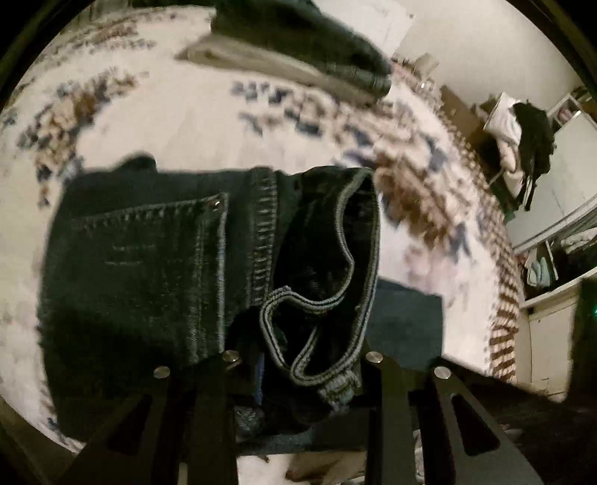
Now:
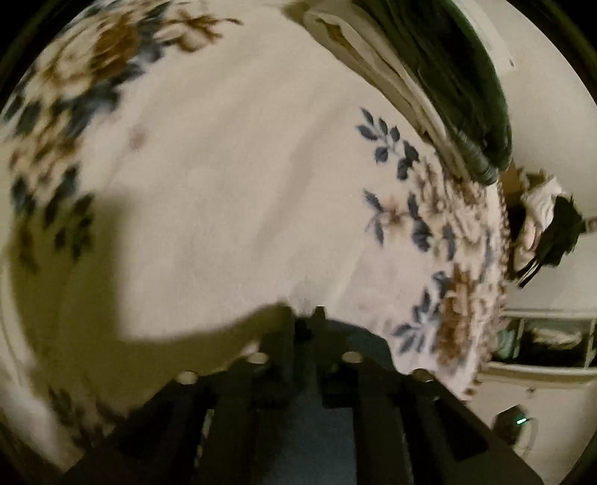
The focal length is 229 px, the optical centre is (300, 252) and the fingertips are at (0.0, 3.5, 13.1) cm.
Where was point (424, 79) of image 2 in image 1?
[276, 46]
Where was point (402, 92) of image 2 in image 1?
[269, 63]
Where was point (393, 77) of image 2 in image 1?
[257, 57]
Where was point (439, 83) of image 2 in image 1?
[287, 41]
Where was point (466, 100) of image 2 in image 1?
[313, 40]
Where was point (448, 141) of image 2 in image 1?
[324, 76]
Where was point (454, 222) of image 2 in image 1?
[360, 124]
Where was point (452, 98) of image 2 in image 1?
[305, 45]
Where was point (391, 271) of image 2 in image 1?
[280, 148]
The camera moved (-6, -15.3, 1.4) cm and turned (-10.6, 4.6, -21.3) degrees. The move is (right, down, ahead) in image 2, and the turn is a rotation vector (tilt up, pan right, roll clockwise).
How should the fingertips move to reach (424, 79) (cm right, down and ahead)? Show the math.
In image 1: (276, 46)
Lens distortion: too large to triangulate
Depth: about 15.8 cm
Right of the camera: about 12.7 cm
Down from the camera: about -17.8 cm
Offset = (right, down, depth) - fingertips = (12.7, -17.8, 15.8) - (0.0, 3.5, 13.1) = (12.7, -21.3, 2.7) cm
Is that point where the fingertips would close? no
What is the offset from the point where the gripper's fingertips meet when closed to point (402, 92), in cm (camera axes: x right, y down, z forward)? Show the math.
In image 1: (269, 63)
Lens distortion: too large to triangulate
Depth: about 17.9 cm
Right of the camera: about 10.7 cm
Down from the camera: about -16.8 cm
Offset = (right, down, depth) - fingertips = (10.7, -16.8, 17.9) - (0.0, 3.5, 13.1) = (10.7, -20.3, 4.8) cm
Is that point where the fingertips would close? no
